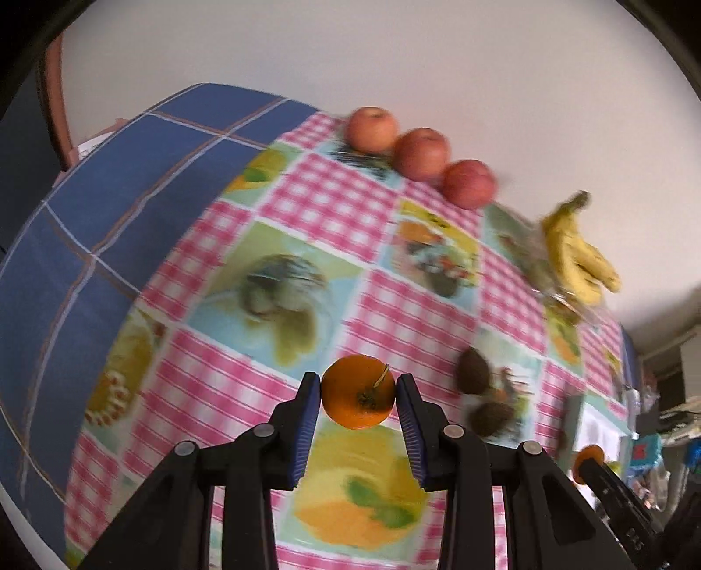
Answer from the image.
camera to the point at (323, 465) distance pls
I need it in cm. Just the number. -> 16.9
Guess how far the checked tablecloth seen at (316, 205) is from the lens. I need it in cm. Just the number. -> 25.4
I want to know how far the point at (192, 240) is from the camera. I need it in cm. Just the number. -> 20.3
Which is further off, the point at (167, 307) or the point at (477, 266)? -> point at (477, 266)
